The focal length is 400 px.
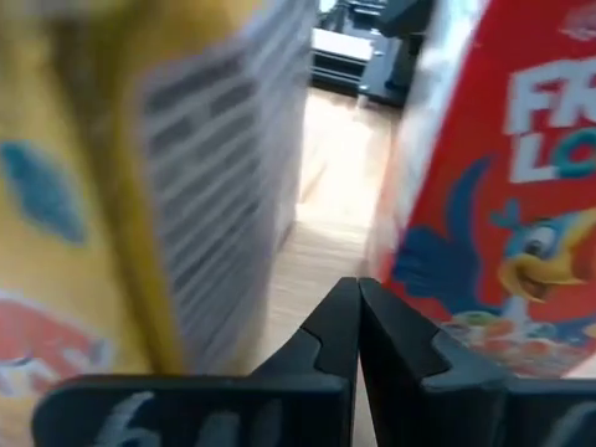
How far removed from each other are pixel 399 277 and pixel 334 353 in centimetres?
4.2

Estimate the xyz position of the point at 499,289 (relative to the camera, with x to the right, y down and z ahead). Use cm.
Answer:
(5.0, 1.7, 9.7)

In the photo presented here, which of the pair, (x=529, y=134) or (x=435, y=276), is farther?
(x=435, y=276)

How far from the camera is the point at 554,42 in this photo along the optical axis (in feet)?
0.190

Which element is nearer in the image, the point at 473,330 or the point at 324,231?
the point at 473,330

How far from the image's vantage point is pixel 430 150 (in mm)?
75

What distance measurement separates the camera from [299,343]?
68 millimetres

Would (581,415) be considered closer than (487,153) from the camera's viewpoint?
Yes

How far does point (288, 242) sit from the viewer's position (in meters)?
0.163

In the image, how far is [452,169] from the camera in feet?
0.247

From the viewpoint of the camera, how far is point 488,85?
0.063 metres

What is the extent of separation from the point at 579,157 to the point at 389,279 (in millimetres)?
50

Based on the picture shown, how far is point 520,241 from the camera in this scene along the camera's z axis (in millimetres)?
85

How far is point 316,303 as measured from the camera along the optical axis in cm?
14.5

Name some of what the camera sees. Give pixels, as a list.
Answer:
- close boxes (112, 186)

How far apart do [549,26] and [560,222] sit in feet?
0.137

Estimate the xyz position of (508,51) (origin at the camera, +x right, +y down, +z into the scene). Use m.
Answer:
(0.032, -0.026, 0.059)
